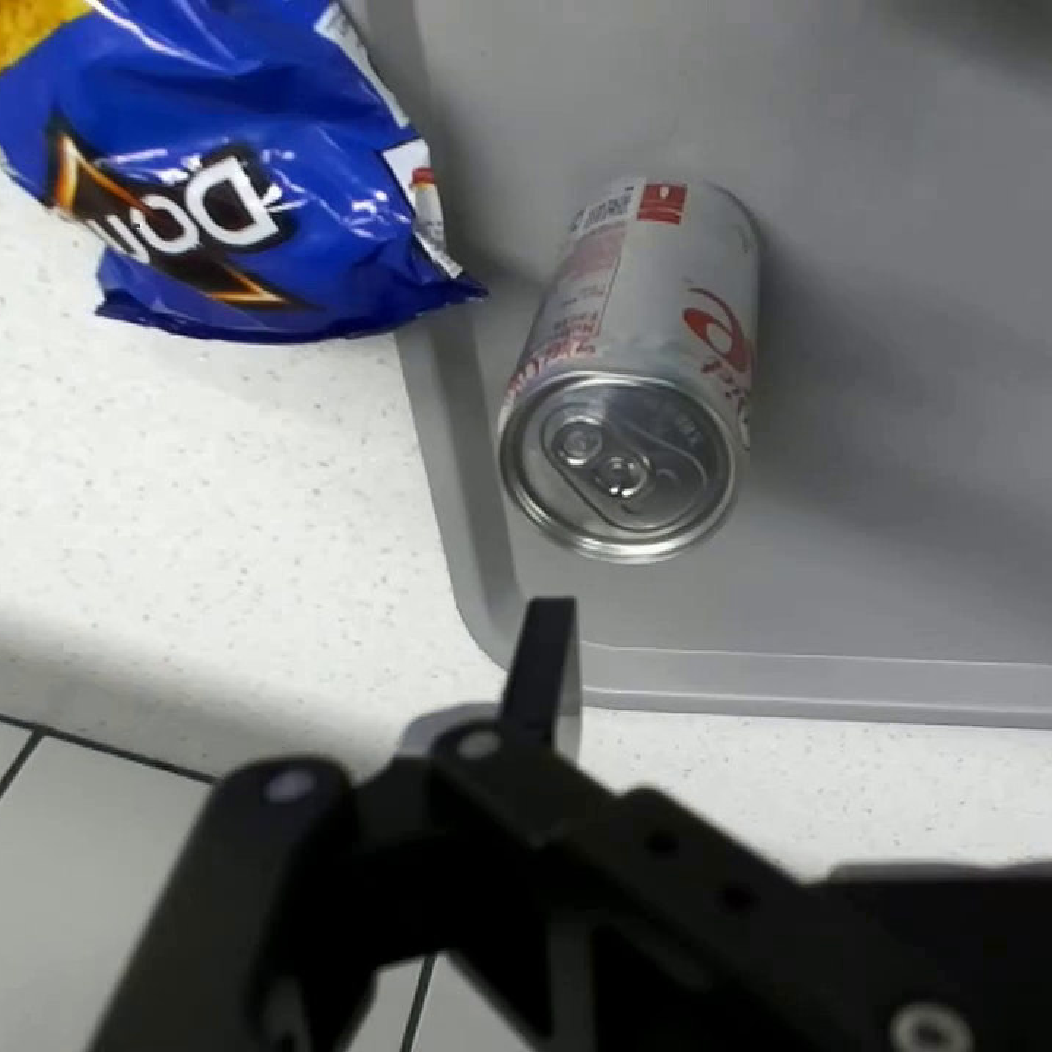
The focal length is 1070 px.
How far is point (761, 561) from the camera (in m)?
0.39
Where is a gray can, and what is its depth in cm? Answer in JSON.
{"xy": [658, 322], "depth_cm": 23.0}
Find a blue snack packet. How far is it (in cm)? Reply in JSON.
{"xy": [234, 192], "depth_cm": 26.0}
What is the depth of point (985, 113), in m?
0.28
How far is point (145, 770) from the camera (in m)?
0.50
